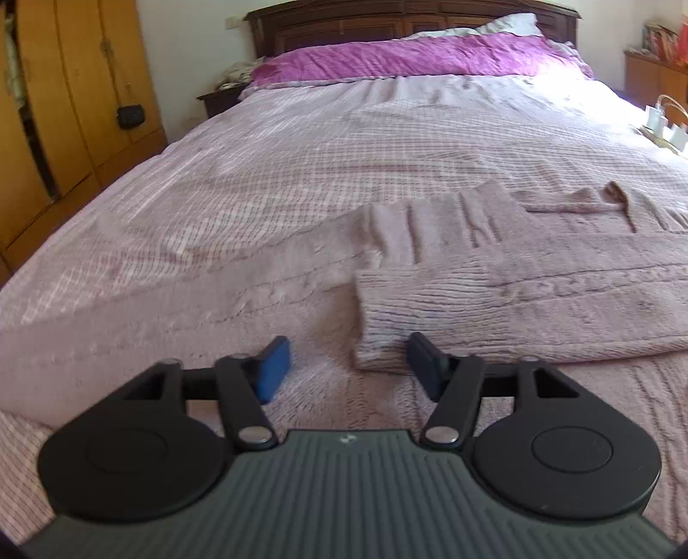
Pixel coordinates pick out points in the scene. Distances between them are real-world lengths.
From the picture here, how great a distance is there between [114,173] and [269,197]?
6.470 feet

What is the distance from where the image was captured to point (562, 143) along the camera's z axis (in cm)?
36.5

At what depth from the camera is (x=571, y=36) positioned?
4.132 feet

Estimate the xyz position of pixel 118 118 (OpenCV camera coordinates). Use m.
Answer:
(-1.502, -0.966, 1.511)

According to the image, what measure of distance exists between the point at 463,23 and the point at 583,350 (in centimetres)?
200.6

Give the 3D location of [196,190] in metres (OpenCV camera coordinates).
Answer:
(-0.187, -0.093, 0.353)

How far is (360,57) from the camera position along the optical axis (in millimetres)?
1137

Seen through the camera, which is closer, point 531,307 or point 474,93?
point 531,307

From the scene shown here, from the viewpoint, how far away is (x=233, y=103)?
1498 mm

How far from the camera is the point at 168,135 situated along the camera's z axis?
6.716 ft

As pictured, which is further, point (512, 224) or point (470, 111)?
point (470, 111)

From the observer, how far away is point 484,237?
0.21 m

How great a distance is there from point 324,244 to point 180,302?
0.363ft

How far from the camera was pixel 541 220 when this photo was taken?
0.23 metres

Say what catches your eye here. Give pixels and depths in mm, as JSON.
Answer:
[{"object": "cardigan", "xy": [538, 296], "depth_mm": 165}, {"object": "sleeve cuff", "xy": [379, 320], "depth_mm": 160}]

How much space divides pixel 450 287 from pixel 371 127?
380mm

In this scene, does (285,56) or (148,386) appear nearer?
(148,386)

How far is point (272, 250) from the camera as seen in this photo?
23.0 centimetres
